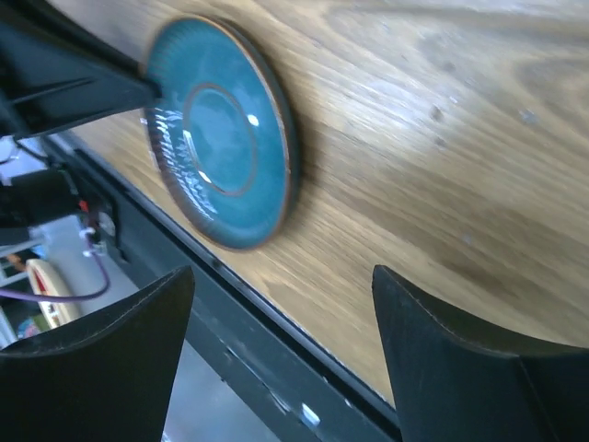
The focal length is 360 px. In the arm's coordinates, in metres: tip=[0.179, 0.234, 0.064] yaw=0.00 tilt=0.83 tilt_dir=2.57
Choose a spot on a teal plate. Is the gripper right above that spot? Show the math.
Teal plate: at (222, 128)
Going straight down, the gripper lands at: (353, 228)
Gap right in the picture ~ -0.092 m
Gap up in the picture ~ 0.039 m
Picture right, in the arm's axes = (cos(yaw), sin(yaw)) = (cos(0.00), sin(0.00)) = (1.000, 0.000)
Picture up, in the arm's axes = (-sin(yaw), cos(yaw)) = (0.000, 1.000)
Move = gap right * picture right + gap up * picture up = -0.092 * (1.000, 0.000) + 0.039 * (0.000, 1.000) = (-0.092, 0.039) m
New position = tip + move = (0.179, 0.234) + (-0.092, 0.039) = (0.087, 0.273) m
Length of the move = sqrt((-0.092)**2 + 0.039**2) = 0.100 m
Lined up (within 0.02 m)? 0.100 >= 0.02, so no
